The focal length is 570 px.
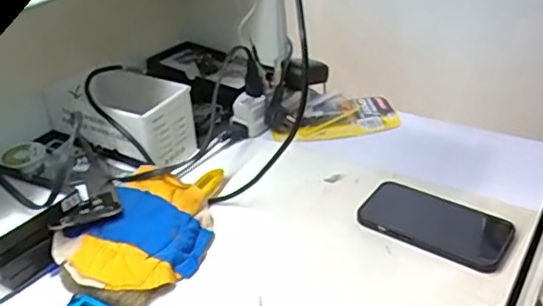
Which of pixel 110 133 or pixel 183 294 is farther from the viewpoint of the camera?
pixel 110 133

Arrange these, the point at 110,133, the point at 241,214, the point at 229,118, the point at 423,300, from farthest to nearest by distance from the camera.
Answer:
the point at 229,118, the point at 110,133, the point at 241,214, the point at 423,300

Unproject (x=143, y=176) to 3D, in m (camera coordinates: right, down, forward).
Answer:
(-0.151, 0.028, 0.666)

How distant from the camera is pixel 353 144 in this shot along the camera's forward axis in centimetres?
77.8

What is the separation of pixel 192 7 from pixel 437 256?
0.623 meters

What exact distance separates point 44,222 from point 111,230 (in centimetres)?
6.8

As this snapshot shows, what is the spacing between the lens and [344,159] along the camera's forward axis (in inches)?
29.11

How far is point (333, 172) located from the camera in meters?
0.716

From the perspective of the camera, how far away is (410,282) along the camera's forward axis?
21.71 inches

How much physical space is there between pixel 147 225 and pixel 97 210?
0.055 metres

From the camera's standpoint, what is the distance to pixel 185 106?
73.5 centimetres

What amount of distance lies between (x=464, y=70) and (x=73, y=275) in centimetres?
100.2

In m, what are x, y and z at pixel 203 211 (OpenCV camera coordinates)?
(-0.078, 0.067, 0.646)

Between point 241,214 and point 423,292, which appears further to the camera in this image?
point 241,214

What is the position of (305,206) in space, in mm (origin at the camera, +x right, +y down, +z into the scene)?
(39, 62, 658)

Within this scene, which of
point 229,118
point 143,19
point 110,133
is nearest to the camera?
point 110,133

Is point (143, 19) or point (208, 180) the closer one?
point (208, 180)

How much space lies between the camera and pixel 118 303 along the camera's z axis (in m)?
0.532

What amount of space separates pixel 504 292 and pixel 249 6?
48.0 cm

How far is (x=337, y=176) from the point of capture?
70.6cm

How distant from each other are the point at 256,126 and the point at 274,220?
210 millimetres

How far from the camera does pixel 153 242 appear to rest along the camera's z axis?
586mm

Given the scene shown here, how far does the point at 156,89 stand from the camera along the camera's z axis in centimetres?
76.9
